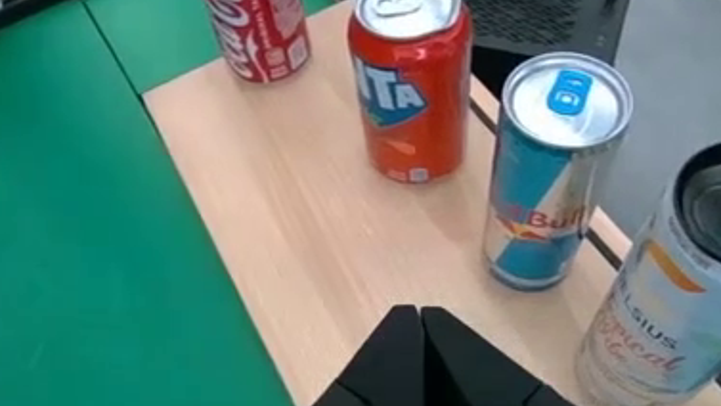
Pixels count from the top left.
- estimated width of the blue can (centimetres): 5
